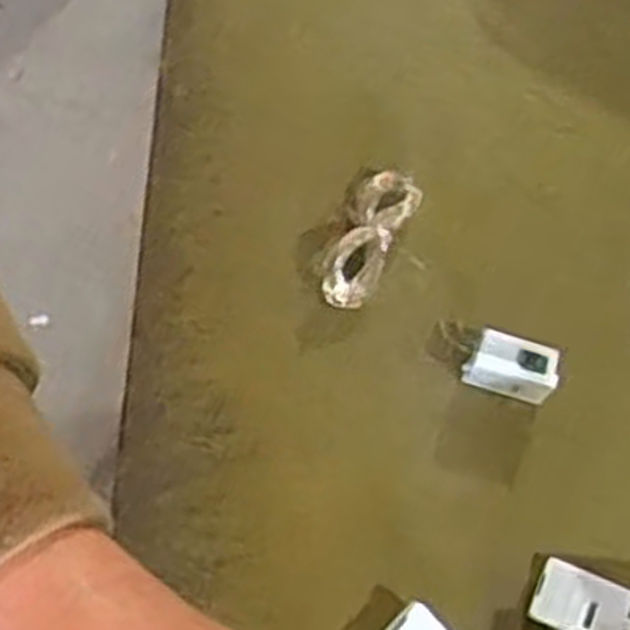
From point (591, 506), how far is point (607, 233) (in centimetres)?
9.4

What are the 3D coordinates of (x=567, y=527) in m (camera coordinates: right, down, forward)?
(0.077, 0.065, 0.345)

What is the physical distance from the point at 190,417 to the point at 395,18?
0.548 ft

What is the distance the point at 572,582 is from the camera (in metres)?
0.33

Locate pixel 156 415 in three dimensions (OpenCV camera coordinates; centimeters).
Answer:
(-4.9, 3.1, 34.5)

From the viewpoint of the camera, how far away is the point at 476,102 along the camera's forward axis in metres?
0.40

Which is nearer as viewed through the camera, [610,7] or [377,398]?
[377,398]

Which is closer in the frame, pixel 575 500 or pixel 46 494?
pixel 46 494

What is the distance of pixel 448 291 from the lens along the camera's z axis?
366 mm

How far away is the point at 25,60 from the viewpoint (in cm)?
120.2

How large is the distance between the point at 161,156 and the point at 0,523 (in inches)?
7.16

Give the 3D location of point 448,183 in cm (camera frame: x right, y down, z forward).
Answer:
(4.6, -4.6, 39.0)

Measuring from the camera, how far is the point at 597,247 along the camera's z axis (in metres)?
0.38

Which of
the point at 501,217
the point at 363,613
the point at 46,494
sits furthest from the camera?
the point at 501,217

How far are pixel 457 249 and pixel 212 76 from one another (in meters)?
0.11

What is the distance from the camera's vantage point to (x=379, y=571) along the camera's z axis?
13.26 inches

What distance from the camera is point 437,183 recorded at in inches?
15.31

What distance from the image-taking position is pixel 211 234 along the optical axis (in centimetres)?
37.2

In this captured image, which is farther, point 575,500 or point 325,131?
point 325,131

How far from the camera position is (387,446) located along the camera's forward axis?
1.150 feet

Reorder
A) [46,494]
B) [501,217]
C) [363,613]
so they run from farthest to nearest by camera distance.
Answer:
[501,217] → [363,613] → [46,494]

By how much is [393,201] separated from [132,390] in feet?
0.34

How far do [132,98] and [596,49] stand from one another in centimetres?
82.5
